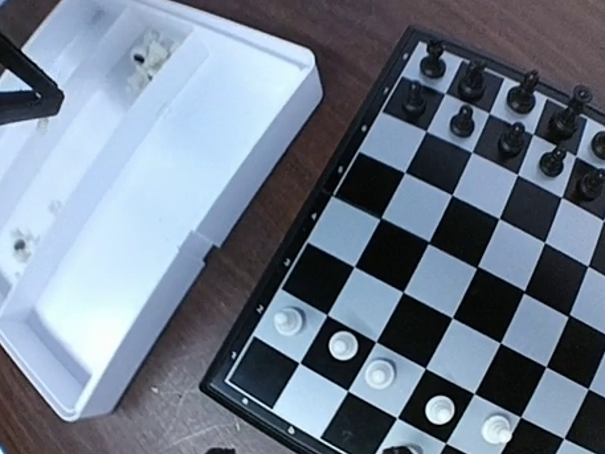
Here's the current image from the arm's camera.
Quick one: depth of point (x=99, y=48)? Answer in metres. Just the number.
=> 0.329
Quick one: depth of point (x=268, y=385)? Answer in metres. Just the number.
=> 0.246
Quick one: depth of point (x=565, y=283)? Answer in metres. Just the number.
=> 0.229
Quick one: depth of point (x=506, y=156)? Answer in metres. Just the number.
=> 0.256
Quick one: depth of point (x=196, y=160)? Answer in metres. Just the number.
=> 0.309
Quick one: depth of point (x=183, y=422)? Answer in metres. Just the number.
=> 0.264
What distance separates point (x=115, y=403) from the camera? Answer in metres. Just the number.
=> 0.274
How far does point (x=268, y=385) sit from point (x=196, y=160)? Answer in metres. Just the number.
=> 0.161
